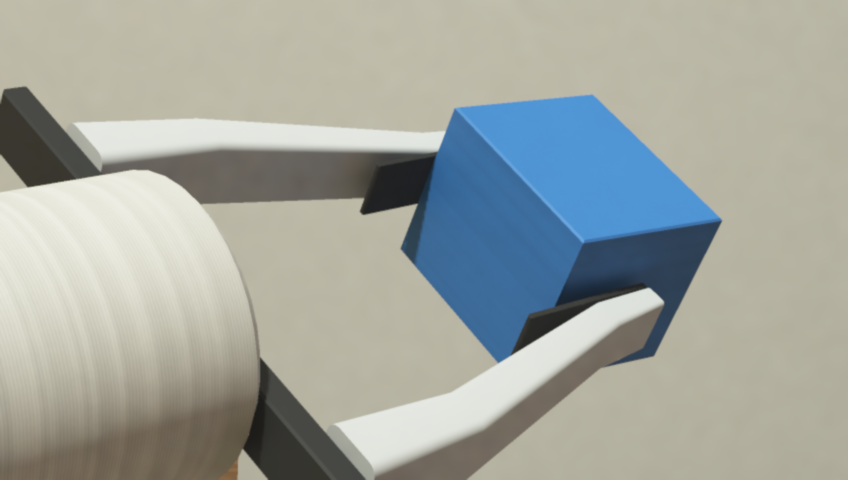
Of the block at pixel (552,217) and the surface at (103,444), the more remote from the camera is the block at pixel (552,217).
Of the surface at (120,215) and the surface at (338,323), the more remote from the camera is the surface at (338,323).
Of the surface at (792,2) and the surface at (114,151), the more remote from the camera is the surface at (792,2).
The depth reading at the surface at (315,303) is 11.0 feet.
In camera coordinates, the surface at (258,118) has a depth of 10.7 feet.
